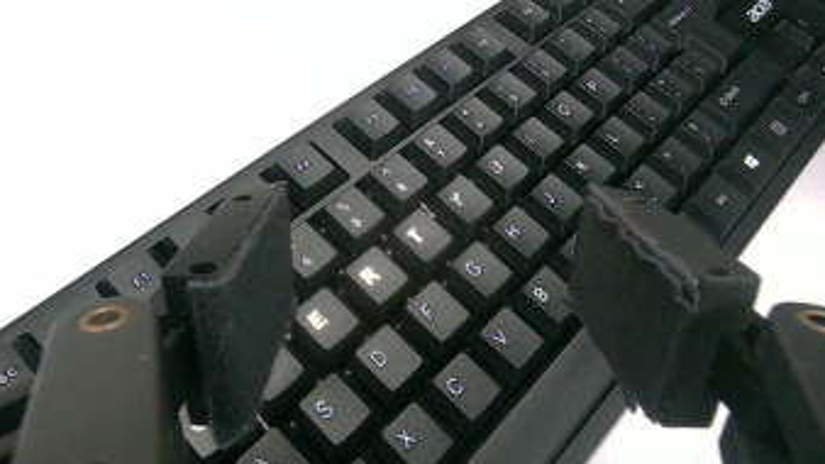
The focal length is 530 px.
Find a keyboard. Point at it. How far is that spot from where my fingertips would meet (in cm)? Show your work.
Where the fingertips would meet: pixel (421, 250), depth ≈ 10.8 cm
Keyboard: pixel (670, 89), depth ≈ 19.5 cm
Forward = object depth - fingertip depth = 19.5 - 10.8 = 8.7 cm
Right of the fingertips ≈ 9.6 cm
Down from the fingertips ≈ -6.4 cm
Distance = √(forward² + right² + down²) = √(8.7² + 9.6² + (-6.4)²) = 14.5 cm
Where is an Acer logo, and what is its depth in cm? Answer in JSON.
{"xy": [762, 6], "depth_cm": 23.4}
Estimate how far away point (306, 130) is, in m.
0.170
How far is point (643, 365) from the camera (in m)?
0.085
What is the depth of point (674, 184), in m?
0.177
